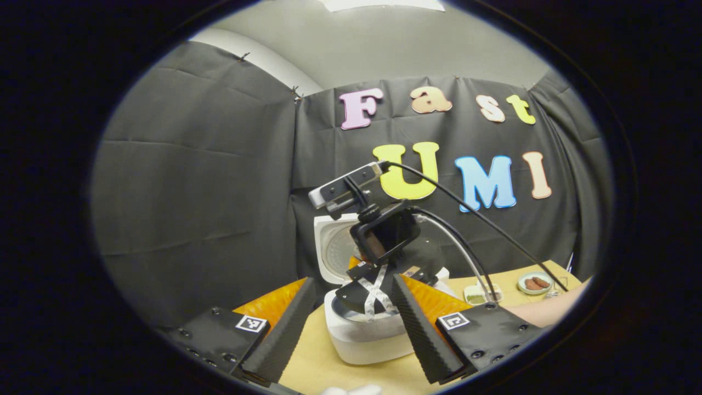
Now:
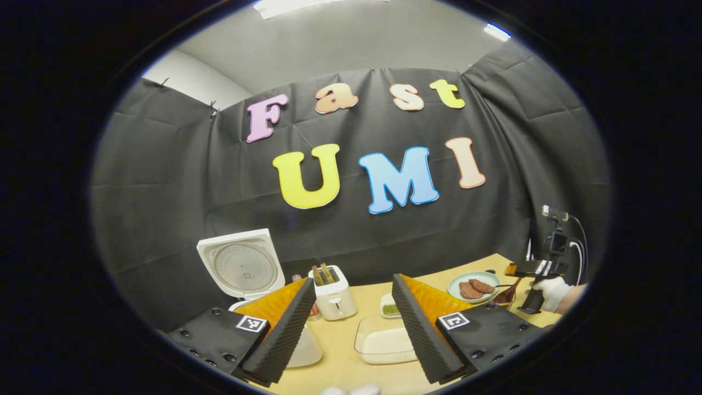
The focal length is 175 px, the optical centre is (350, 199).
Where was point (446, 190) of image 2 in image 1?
[521, 198]
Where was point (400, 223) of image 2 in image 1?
[483, 223]
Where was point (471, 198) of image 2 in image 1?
[539, 207]
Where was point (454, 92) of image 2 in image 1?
[526, 108]
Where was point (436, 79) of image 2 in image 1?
[510, 94]
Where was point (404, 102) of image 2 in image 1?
[489, 113]
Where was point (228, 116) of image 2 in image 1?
[317, 102]
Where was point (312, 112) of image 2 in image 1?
[409, 110]
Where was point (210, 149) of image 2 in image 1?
[296, 131]
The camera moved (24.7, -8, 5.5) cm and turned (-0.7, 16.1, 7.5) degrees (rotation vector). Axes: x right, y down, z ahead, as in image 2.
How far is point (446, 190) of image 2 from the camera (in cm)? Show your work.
Match in image 1: (521, 198)
Lens distortion: too large to triangulate
Estimated depth ≈ 83.0 cm
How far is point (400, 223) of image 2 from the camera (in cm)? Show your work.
Match in image 1: (483, 223)
Lens distortion: too large to triangulate
Estimated depth ≈ 85.3 cm
